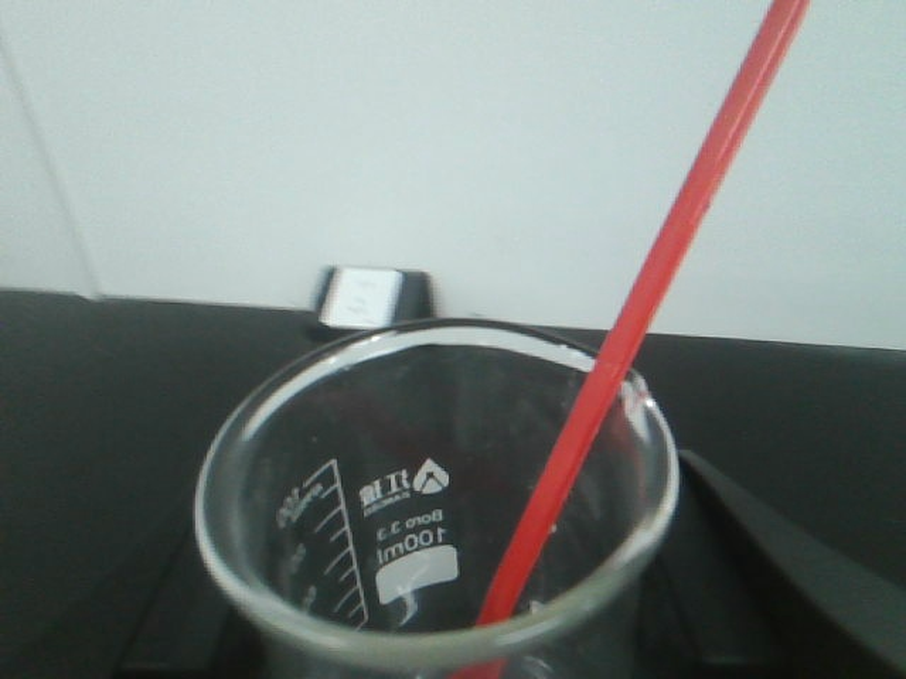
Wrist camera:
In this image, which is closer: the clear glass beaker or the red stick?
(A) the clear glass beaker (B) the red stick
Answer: (A) the clear glass beaker
